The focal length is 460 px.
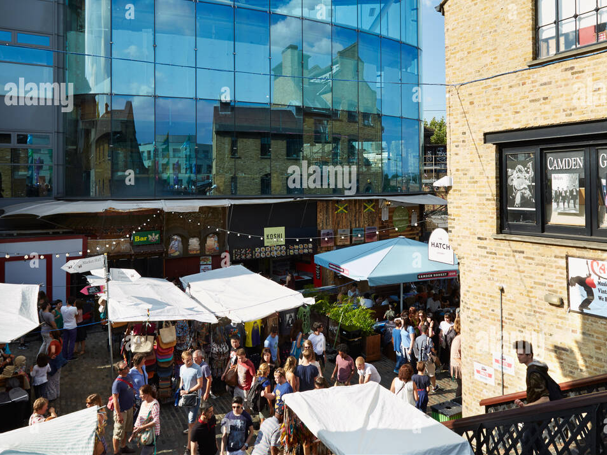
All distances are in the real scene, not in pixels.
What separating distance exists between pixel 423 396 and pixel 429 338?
9.28 ft

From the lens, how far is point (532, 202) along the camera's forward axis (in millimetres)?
7666

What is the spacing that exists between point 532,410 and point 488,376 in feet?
15.2

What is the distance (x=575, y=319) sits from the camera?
7.05 metres

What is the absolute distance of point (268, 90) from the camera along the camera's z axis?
69.8 feet

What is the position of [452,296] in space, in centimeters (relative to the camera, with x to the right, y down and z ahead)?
(568, 260, 1738)

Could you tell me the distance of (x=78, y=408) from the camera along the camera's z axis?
9.95 metres

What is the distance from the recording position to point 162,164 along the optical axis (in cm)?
1938

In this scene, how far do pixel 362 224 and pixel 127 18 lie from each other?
45.5ft

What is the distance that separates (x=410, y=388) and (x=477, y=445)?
3.13 metres

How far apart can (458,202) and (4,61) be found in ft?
64.0

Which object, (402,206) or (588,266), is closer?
(588,266)

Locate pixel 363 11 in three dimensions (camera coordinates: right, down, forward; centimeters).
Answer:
(321, -1146, 2377)

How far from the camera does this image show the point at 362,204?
75.4 ft

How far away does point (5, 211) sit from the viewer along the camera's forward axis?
58.9 feet

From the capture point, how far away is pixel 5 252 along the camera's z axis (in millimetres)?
15825

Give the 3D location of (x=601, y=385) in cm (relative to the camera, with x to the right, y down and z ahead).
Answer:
(340, 180, 518)

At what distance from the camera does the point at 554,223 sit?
292 inches

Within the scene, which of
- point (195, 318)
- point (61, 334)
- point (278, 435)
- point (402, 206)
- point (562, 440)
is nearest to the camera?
point (562, 440)

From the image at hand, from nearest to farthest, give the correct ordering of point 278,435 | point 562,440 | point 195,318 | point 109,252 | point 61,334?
point 562,440, point 278,435, point 195,318, point 61,334, point 109,252

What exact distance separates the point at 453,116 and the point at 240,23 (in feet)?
48.9

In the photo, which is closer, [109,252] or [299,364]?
[299,364]

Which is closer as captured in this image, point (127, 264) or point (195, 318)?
point (195, 318)
